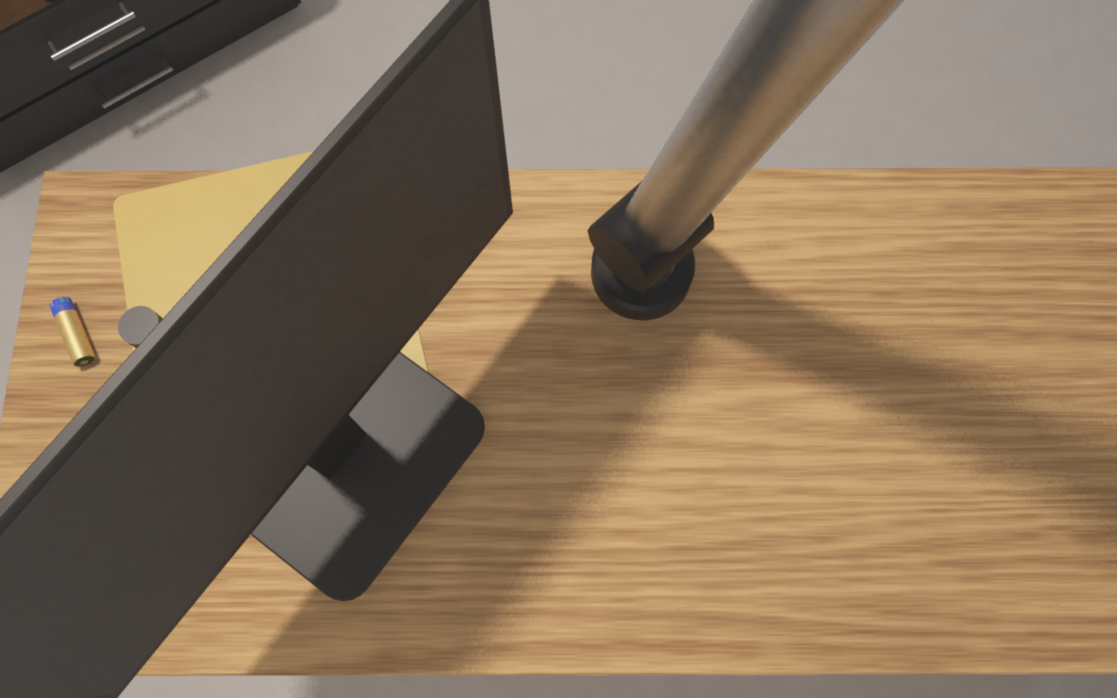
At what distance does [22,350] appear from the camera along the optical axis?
0.936 meters

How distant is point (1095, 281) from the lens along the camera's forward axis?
37.55 inches

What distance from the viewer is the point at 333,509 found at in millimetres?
877

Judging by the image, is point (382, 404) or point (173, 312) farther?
point (382, 404)

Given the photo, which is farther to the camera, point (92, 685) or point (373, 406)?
point (373, 406)

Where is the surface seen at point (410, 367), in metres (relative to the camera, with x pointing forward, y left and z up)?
(0.917, 0.144, -0.018)

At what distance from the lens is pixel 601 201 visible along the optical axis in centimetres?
98.1

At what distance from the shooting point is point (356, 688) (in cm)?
165.7

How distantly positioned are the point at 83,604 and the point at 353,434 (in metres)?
0.313

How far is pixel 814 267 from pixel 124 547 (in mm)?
682

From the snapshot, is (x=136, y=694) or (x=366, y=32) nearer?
(x=136, y=694)

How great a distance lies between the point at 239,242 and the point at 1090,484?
0.804 metres

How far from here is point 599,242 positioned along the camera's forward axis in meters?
0.852

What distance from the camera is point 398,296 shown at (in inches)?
28.43

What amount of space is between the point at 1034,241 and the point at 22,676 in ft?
3.139

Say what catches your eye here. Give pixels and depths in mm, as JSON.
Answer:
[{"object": "monitor", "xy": [271, 388], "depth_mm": 626}]

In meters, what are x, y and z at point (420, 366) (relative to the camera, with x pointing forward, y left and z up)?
(0.918, 0.135, -0.017)

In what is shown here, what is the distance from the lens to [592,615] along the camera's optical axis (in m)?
0.860
